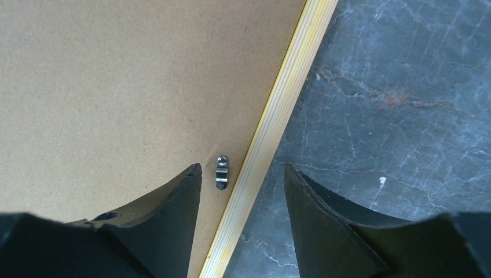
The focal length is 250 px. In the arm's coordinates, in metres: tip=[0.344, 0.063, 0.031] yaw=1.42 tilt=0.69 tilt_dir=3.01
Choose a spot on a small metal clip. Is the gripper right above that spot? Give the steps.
Small metal clip: at (222, 161)
Where the gripper would land: (242, 163)
Offset right in the picture ≈ -0.013 m
Offset up in the picture ≈ 0.001 m
Picture right, in the arm's axes = (cos(yaw), sin(yaw)) = (cos(1.42), sin(1.42)) = (0.150, 0.989)
Picture up, in the arm's axes = (-sin(yaw), cos(yaw)) = (-0.989, 0.150)
Move = offset right × picture right + offset up × picture up = -0.013 × (0.150, 0.989) + 0.001 × (-0.989, 0.150) = (-0.003, -0.013) m
Target = tip + move = (0.344, 0.063) + (-0.003, -0.013) = (0.341, 0.050) m
Length of the move = √((-0.003)² + (-0.013)²) = 0.013 m
Lined up (within 0.02 m)? 0.013 < 0.02, so yes
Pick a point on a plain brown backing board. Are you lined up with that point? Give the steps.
Plain brown backing board: at (137, 78)
Where the gripper would land: (242, 163)
Offset right in the picture ≈ -0.065 m
Offset up in the picture ≈ 0.054 m
Picture right, in the arm's axes = (cos(yaw), sin(yaw)) = (cos(1.42), sin(1.42)) = (0.150, 0.989)
Picture up, in the arm's axes = (-sin(yaw), cos(yaw)) = (-0.989, 0.150)
Move = offset right × picture right + offset up × picture up = -0.065 × (0.150, 0.989) + 0.054 × (-0.989, 0.150) = (-0.063, -0.056) m
Target = tip + move = (0.344, 0.063) + (-0.063, -0.056) = (0.281, 0.007) m
Length of the move = √((-0.063)² + (-0.056)²) = 0.084 m
Lined up (within 0.02 m)? 0.084 ≥ 0.02, so no
